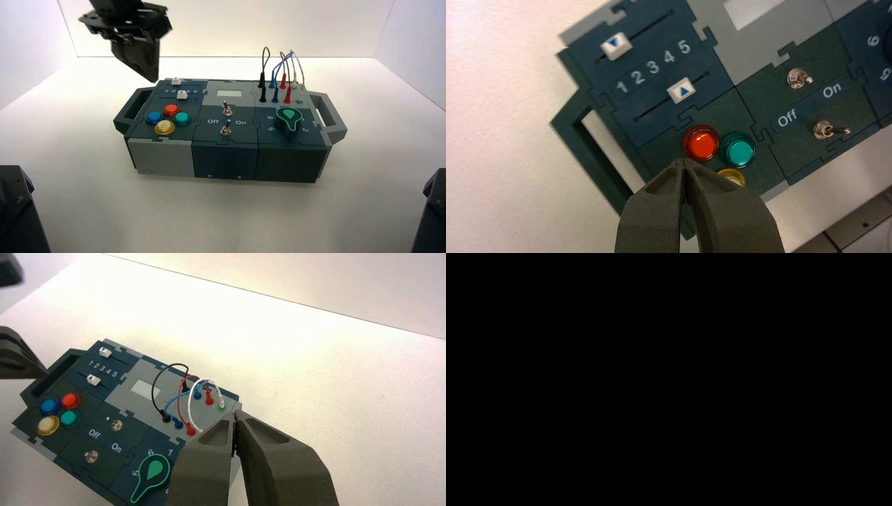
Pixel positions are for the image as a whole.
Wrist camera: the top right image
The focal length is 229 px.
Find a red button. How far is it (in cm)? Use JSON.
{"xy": [701, 144], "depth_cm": 19.0}
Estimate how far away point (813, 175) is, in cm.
30.7
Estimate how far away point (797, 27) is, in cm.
18.8
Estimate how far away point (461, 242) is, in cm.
28.8
